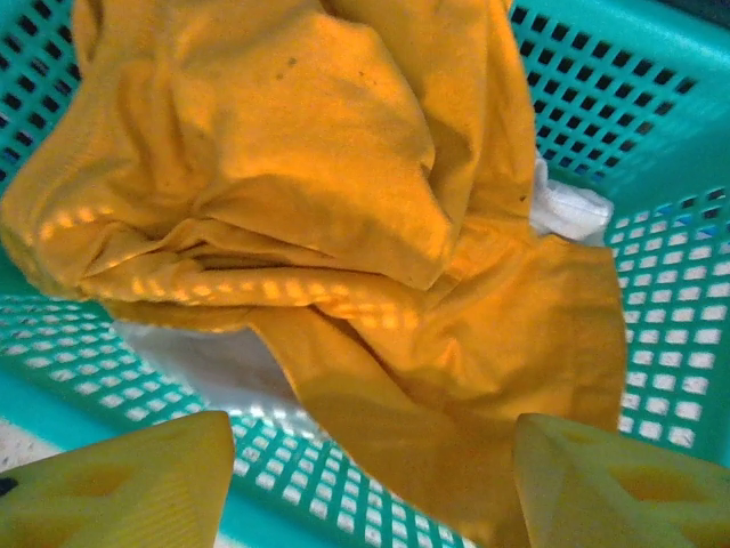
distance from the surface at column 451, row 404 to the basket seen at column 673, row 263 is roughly 125 mm
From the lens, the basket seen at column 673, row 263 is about 208 mm away.
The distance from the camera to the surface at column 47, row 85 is 213 mm.
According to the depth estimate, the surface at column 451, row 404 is 218 mm from the camera.
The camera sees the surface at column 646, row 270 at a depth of 222 mm.
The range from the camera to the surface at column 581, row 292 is 233 mm.
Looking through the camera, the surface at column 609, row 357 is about 209 mm away.
